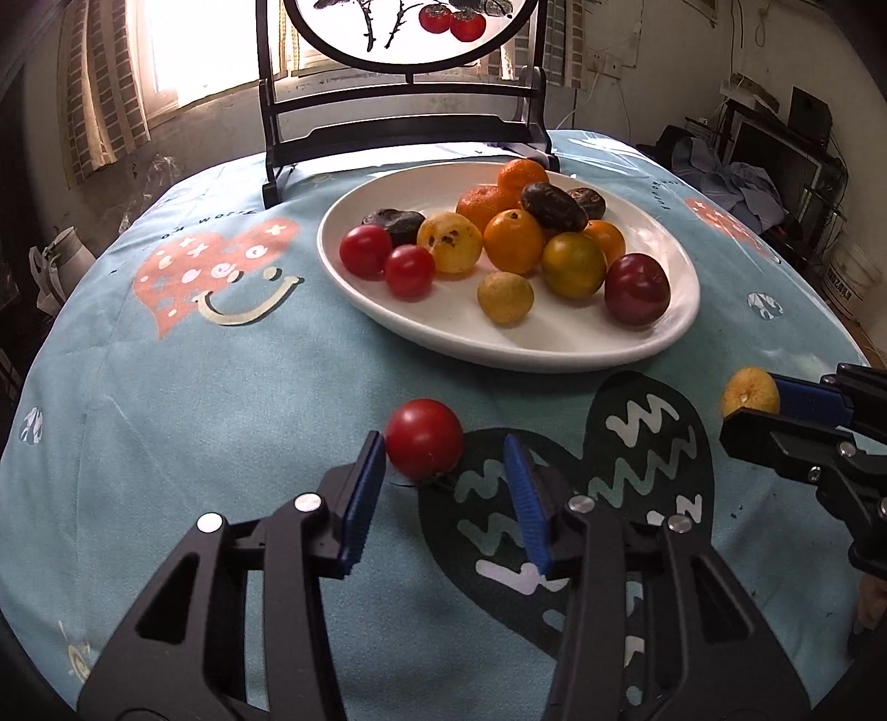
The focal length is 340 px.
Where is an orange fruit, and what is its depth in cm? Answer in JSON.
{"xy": [513, 236], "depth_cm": 18.4}
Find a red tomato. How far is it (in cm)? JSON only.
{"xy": [423, 434], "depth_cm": 11.5}
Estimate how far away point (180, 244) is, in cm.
23.4
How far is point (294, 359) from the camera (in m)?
0.16
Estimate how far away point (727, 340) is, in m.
0.18
